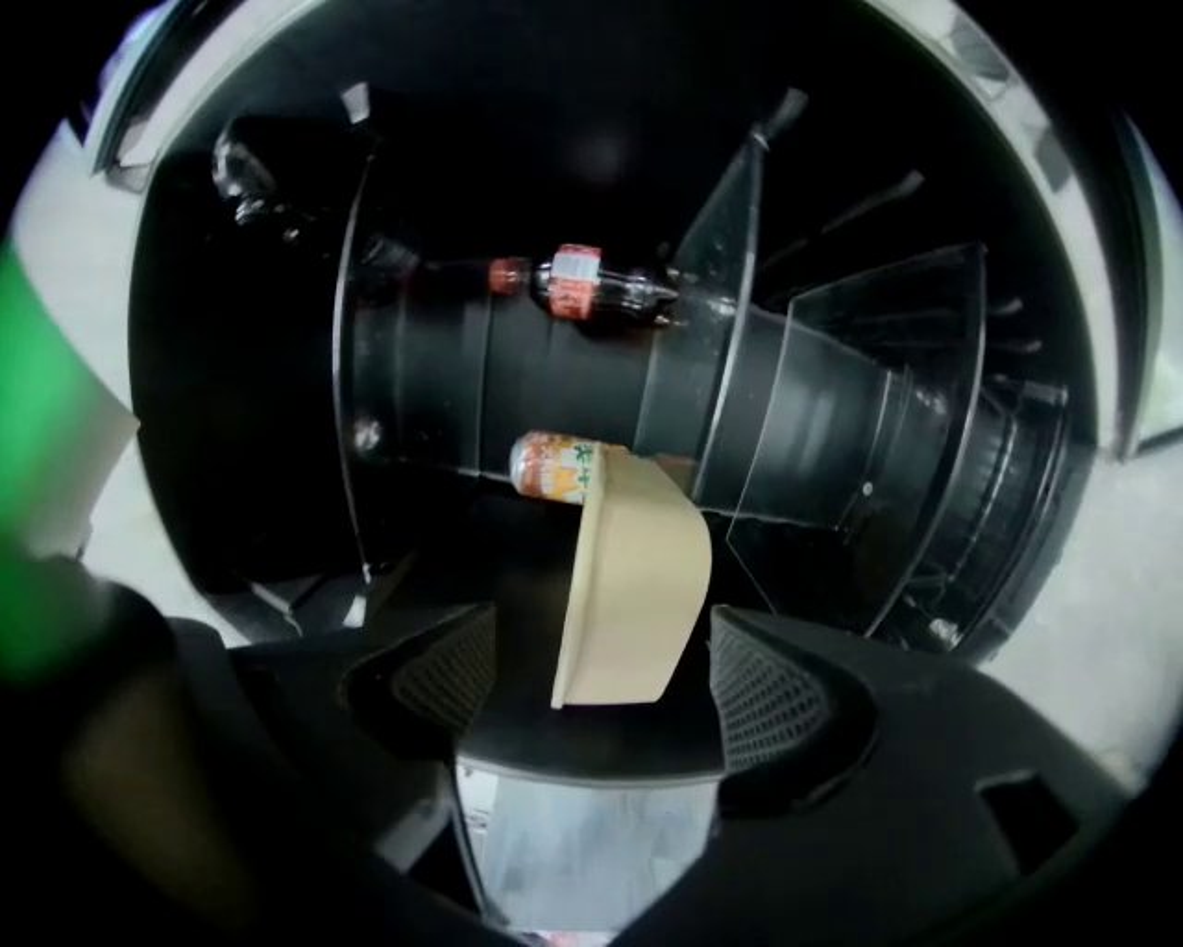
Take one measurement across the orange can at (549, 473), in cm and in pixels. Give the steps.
Actual span ≈ 6.1 cm
Opposite edges: (544, 498), (557, 435)
Span in pixels = √((557 − 544)² + (498 − 435)²) = 64 px
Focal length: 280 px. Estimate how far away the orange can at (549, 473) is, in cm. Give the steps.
Distance from the camera = focal length × actual span / span in pixels = 280 × 6.1 / 64 = 26.7 cm
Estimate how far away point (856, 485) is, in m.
0.38
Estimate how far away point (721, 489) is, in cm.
37.7
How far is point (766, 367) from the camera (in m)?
0.32
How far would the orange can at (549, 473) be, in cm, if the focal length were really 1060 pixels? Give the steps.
Distance from the camera = focal length × actual span / span in pixels = 1060 × 6.1 / 64 = 101.0 cm
